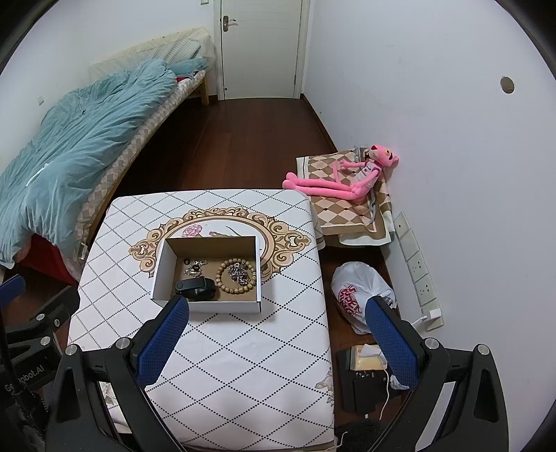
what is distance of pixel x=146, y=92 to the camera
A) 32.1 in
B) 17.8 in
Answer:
A
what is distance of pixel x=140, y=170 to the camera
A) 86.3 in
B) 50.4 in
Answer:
B
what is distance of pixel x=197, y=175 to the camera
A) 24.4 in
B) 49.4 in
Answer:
B
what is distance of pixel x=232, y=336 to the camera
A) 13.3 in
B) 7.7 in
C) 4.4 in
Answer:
A
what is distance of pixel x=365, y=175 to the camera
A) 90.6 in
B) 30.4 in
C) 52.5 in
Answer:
B
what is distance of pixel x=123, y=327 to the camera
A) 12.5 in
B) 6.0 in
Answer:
A
